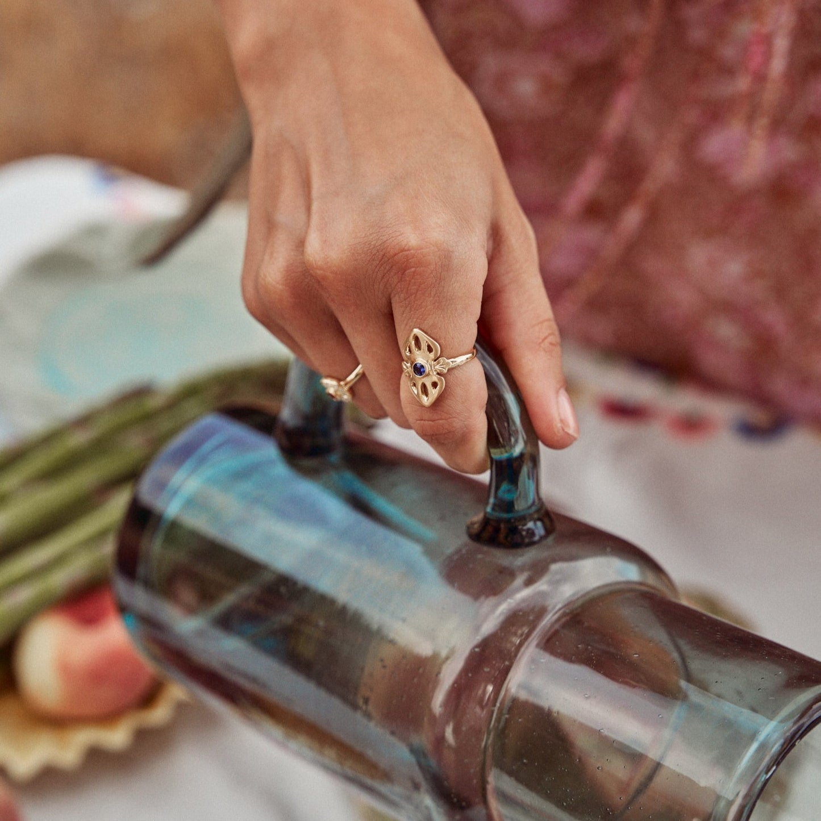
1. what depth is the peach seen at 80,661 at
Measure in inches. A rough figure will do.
Around 26 in.
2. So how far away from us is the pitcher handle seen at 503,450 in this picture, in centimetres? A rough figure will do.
Around 44 cm.
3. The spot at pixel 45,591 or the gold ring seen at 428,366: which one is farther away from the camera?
The spot at pixel 45,591.
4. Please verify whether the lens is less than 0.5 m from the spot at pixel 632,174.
No.
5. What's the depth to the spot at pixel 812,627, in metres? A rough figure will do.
Around 0.66 m.
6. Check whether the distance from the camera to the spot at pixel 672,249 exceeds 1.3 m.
No.
